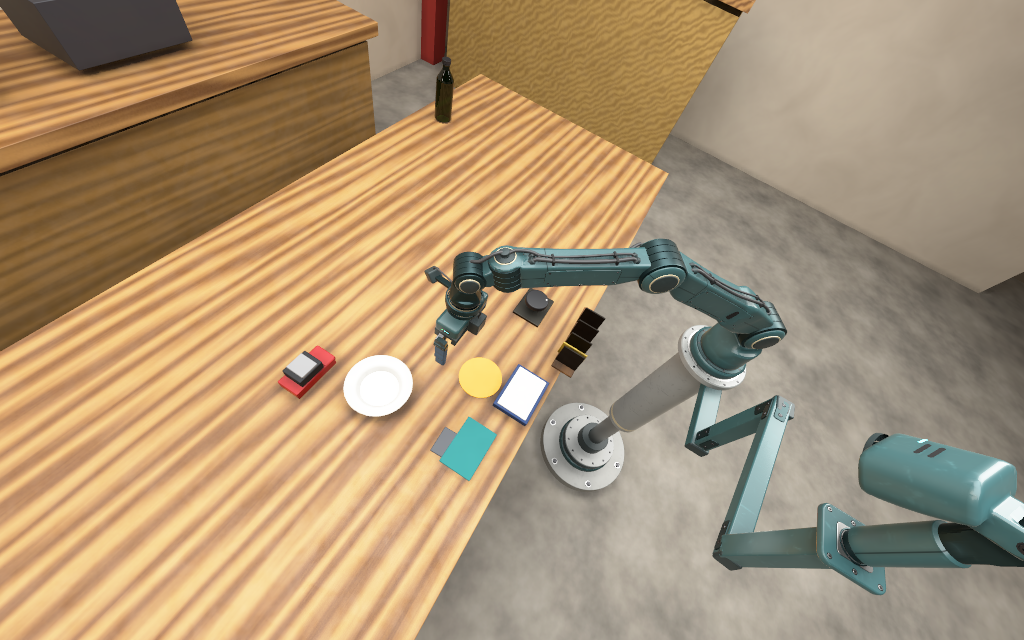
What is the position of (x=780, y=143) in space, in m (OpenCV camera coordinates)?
(2.235, -1.469, 3.119)

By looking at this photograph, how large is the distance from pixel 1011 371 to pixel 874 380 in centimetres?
136.9

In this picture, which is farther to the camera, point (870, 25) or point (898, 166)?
point (898, 166)

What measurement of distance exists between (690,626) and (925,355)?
2617mm

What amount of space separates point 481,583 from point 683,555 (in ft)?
2.755

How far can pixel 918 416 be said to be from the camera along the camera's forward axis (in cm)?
225.0

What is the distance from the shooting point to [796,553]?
0.397 meters

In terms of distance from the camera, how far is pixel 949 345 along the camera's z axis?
105.87 inches

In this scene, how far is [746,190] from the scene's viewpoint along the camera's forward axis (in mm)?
3231

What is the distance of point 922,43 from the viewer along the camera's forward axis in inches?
94.72

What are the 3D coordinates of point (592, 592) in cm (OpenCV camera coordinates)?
(30.1, 102.0, 140.3)

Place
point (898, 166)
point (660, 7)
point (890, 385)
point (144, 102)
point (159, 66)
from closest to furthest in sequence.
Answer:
point (144, 102)
point (159, 66)
point (660, 7)
point (890, 385)
point (898, 166)

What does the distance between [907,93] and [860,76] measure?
12.52 inches

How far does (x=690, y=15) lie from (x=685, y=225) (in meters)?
1.241

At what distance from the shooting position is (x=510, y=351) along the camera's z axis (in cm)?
101.1

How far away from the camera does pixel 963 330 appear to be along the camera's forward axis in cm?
282.6

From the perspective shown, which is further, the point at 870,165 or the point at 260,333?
the point at 870,165

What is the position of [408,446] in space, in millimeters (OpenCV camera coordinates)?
(-229, 279, 827)

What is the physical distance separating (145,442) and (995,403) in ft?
14.014

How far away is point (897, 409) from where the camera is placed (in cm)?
224.3

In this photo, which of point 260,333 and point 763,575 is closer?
point 260,333

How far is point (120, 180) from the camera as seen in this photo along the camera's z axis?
3.660 feet

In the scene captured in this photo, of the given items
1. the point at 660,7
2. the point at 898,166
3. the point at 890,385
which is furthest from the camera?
the point at 898,166
